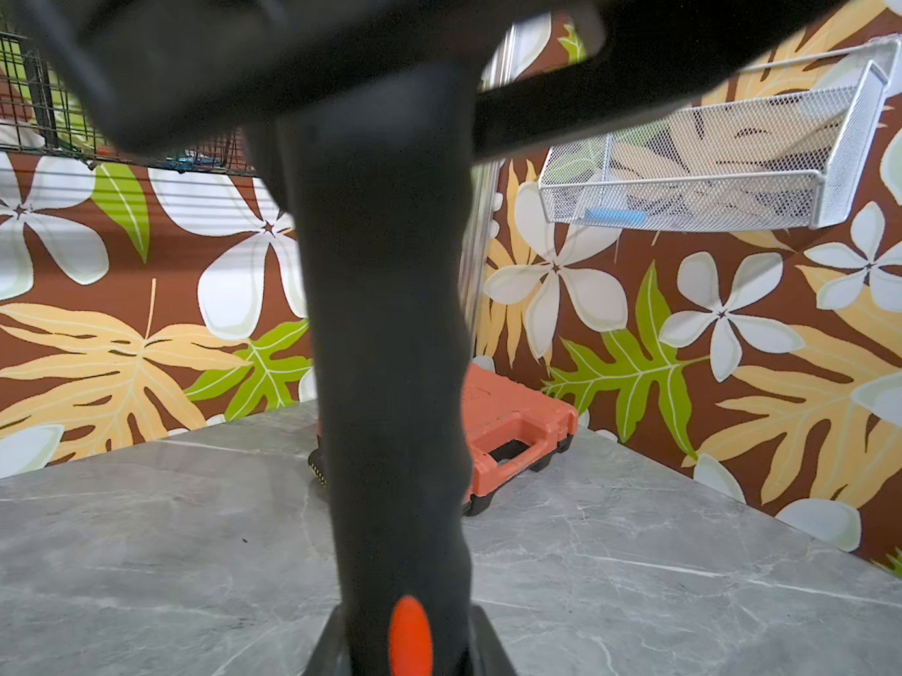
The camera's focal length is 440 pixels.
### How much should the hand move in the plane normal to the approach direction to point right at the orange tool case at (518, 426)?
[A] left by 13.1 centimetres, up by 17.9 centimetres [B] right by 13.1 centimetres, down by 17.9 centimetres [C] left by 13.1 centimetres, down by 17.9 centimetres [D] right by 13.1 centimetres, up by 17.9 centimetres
B

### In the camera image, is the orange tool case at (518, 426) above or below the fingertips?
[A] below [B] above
B

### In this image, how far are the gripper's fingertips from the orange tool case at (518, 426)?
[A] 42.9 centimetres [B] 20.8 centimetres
A

